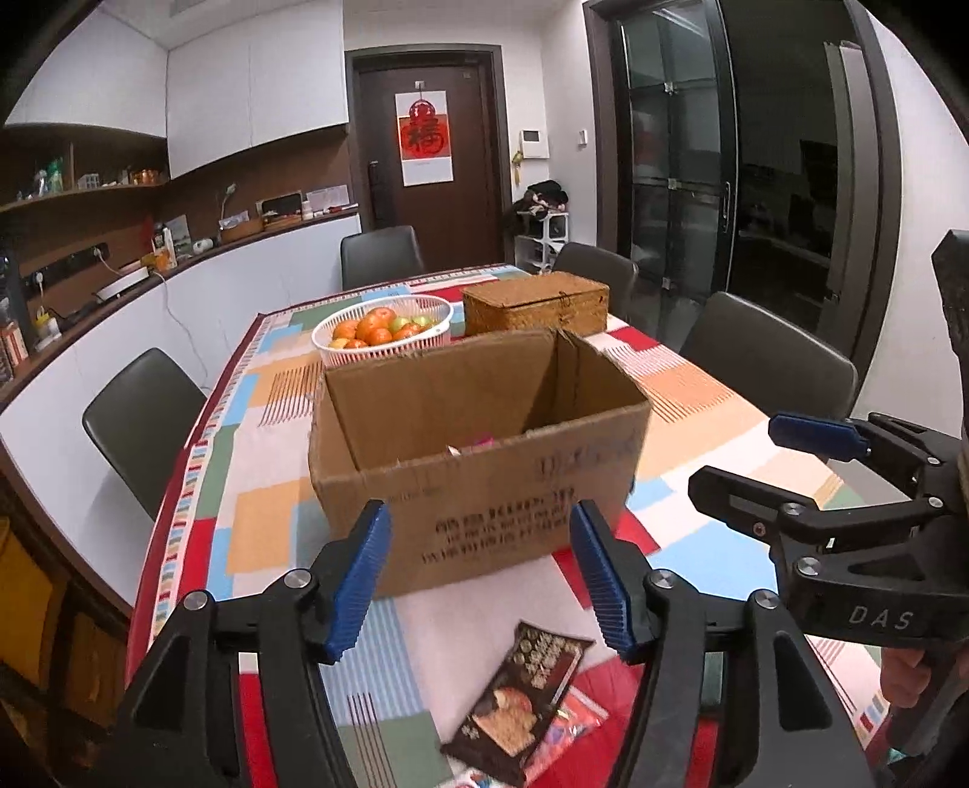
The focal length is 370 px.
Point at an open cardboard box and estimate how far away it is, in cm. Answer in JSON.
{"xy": [478, 460], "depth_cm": 21.6}
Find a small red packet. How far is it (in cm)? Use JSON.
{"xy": [569, 721], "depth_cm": 18.2}
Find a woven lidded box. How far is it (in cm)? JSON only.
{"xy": [536, 302], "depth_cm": 59.7}
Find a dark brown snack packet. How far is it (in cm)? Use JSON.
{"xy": [520, 696], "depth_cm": 19.5}
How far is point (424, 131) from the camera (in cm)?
187.9
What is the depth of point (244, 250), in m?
1.52
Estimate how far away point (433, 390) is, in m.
0.35
